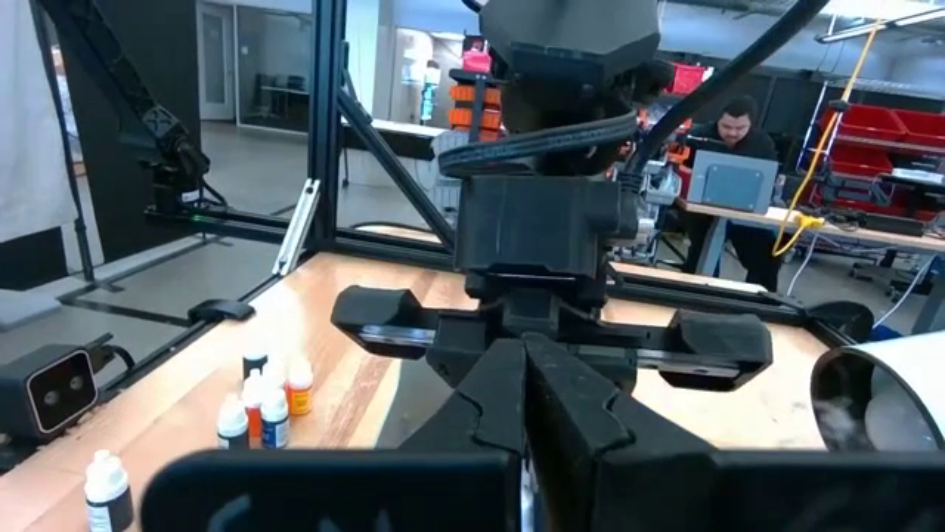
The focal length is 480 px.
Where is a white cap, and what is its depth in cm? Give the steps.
Pixel: (107, 475)
Edge pixels: (106, 451), (106, 501)
Apparent span = 501 - 451 = 50 px
Physical span ≈ 2.5 cm
Distance = focal length × physical span / apparent span = 480 × 2.5 / 50 = 24.0 cm
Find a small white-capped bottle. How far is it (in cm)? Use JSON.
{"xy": [110, 504], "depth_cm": 25.0}
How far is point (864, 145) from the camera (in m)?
3.641
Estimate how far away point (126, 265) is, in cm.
249.7
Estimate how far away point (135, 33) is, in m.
2.331
